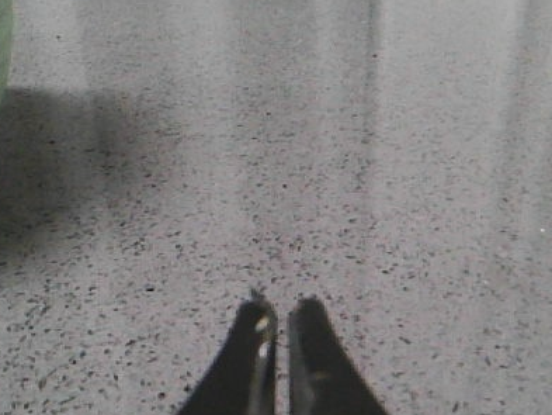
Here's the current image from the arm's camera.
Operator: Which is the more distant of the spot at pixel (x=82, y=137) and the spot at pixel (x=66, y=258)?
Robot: the spot at pixel (x=82, y=137)
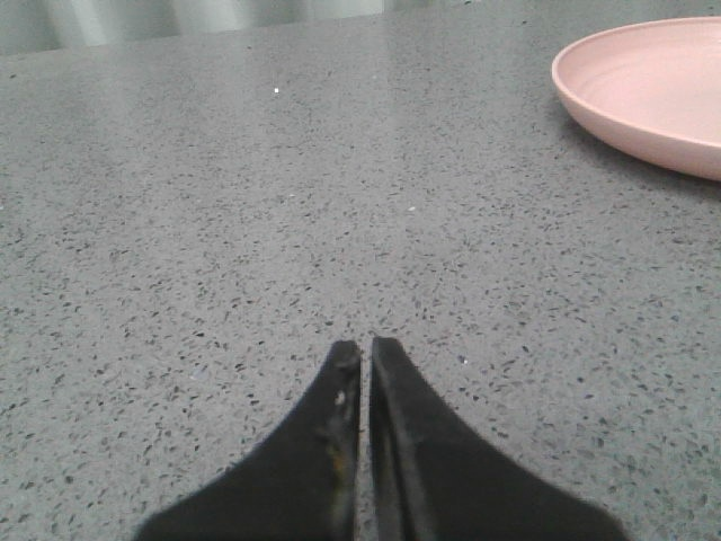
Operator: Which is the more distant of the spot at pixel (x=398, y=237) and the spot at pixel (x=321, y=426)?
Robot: the spot at pixel (x=398, y=237)
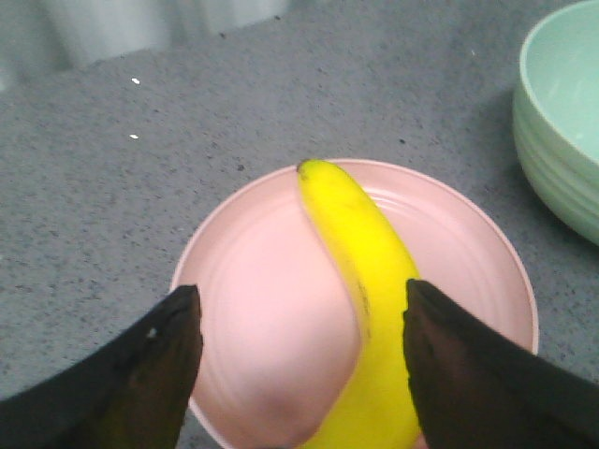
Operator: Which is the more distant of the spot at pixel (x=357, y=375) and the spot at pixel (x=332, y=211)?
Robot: the spot at pixel (x=332, y=211)
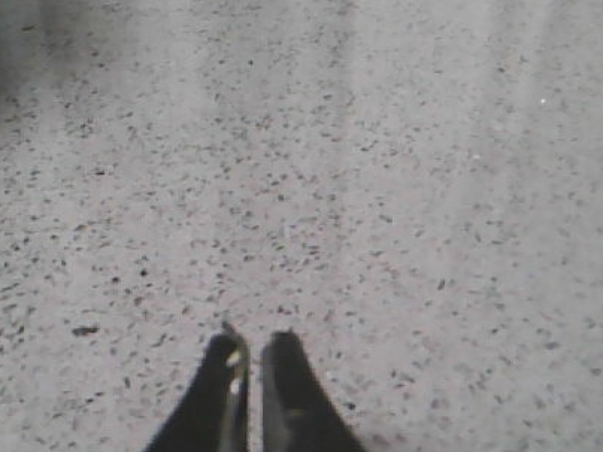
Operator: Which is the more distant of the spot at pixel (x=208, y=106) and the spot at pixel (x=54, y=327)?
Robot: the spot at pixel (x=208, y=106)
